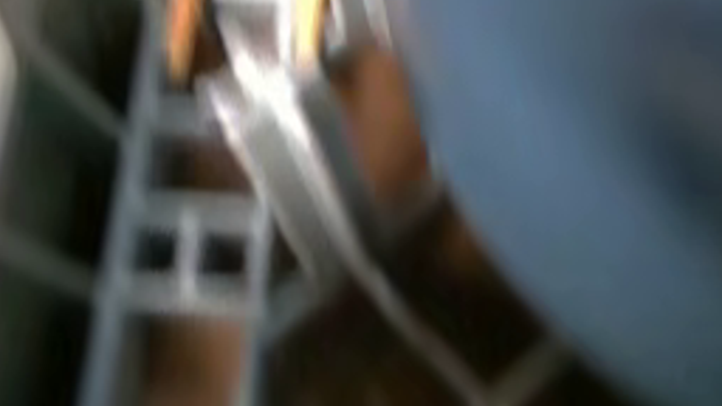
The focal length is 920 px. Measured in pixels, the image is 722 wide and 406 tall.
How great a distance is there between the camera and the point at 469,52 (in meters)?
0.103

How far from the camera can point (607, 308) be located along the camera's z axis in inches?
4.22

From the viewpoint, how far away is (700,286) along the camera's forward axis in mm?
98

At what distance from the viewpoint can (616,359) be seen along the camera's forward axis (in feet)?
0.363

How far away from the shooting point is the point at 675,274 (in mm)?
99

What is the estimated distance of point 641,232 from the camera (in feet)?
0.325

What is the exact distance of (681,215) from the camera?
9.6cm
